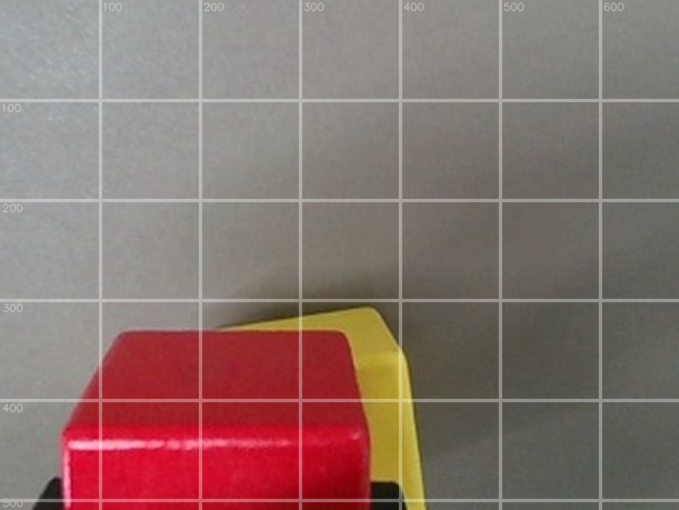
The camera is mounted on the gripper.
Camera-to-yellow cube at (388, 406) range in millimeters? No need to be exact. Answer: The camera is 191 mm from the yellow cube at (388, 406).
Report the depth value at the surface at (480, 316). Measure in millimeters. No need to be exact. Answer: Approximately 237 mm.
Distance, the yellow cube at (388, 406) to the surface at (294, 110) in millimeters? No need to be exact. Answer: About 83 mm.
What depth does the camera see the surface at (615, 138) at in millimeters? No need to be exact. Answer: It's about 231 mm away.
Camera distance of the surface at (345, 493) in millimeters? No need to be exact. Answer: I'd say 136 mm.
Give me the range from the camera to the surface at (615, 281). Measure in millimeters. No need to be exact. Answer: 239 mm, roughly.
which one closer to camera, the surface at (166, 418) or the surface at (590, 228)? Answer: Closer: the surface at (166, 418)
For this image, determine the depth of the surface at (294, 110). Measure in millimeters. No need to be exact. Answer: Close to 222 mm.
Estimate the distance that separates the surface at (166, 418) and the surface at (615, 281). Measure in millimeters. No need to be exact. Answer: Around 148 mm.
